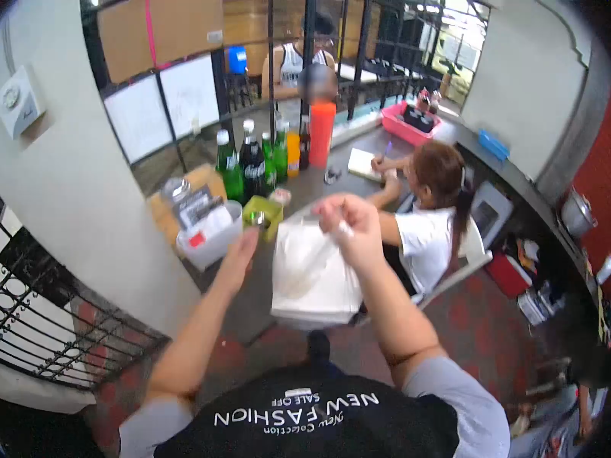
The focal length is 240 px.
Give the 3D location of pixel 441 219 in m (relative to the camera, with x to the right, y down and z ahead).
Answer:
(0.443, -0.032, 0.673)

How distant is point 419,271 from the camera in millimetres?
778

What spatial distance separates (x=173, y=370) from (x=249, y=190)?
54.0 centimetres

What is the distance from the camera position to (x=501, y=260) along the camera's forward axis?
55.15 inches

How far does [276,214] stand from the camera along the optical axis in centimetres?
70.9

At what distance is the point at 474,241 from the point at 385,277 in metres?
0.89

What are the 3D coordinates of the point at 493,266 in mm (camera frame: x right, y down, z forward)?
(1567, 294, 1457)

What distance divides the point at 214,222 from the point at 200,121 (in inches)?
12.12

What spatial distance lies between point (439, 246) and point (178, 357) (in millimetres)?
774

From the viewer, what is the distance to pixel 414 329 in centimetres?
31.6

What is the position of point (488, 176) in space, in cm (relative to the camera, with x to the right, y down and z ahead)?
(136.4, -39.5, 131.0)

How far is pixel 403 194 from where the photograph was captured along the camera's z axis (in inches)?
34.88

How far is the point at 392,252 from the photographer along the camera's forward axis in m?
0.85

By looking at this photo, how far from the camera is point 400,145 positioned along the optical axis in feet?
4.11

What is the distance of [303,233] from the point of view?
37.6 centimetres

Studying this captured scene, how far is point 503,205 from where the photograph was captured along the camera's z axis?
1.32 meters
